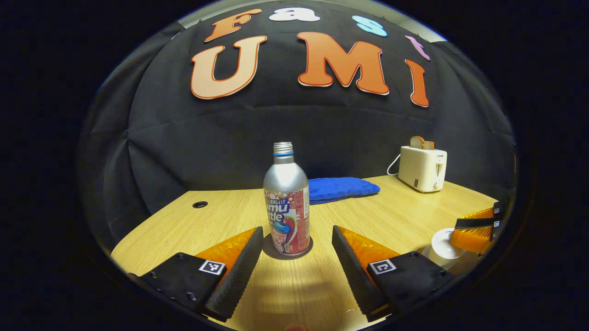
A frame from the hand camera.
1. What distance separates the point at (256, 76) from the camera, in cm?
37.1 centimetres
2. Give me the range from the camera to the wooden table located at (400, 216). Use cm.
26.9 centimetres
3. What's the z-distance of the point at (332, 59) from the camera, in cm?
36.4 centimetres
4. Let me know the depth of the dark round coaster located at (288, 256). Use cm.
19.5 centimetres
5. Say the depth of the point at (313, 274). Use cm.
15.7 centimetres
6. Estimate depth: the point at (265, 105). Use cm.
41.1 centimetres
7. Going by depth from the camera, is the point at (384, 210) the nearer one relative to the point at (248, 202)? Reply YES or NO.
YES
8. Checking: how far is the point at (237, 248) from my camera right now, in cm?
9.9 centimetres
